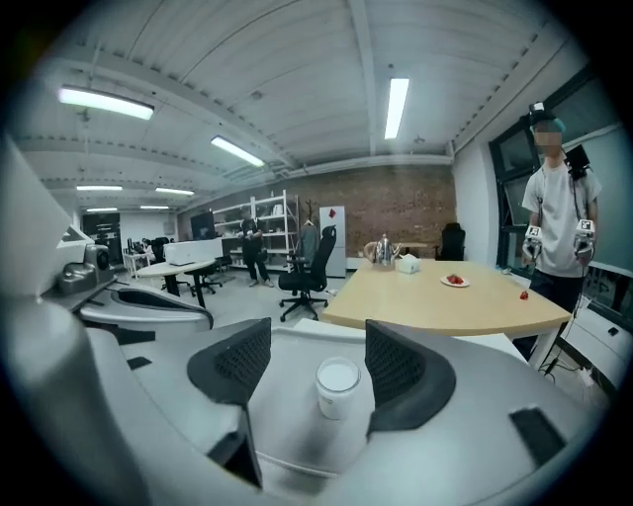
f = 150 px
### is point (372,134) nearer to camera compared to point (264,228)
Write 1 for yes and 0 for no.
1

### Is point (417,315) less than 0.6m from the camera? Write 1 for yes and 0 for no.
1

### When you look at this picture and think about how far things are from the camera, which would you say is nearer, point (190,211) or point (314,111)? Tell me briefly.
For point (190,211) versus point (314,111), closer to the camera is point (314,111).

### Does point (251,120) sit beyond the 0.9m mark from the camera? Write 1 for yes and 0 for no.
1

